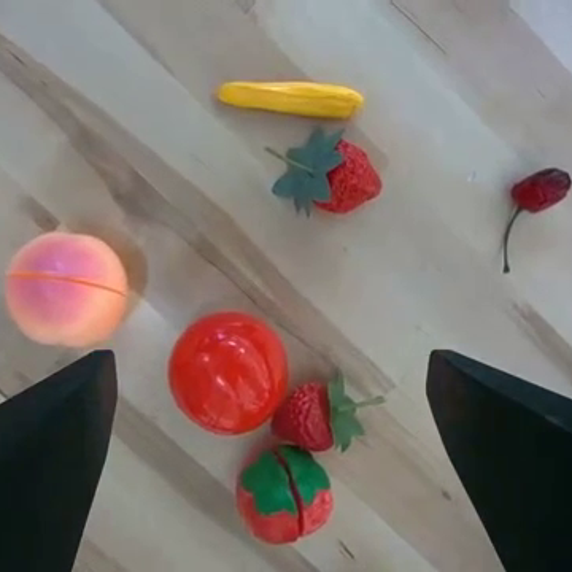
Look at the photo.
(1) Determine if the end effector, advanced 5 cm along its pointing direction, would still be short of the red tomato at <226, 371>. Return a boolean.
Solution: True
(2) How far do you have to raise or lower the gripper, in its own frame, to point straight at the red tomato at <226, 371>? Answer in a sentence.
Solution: The up/down move of the end effector in its own frame that lines it up with the red tomato at <226, 371> is 58 mm down.
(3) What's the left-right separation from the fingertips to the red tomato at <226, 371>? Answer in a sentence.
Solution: The side-to-side move that centers the gripper on the red tomato at <226, 371> is 15 mm to the left.
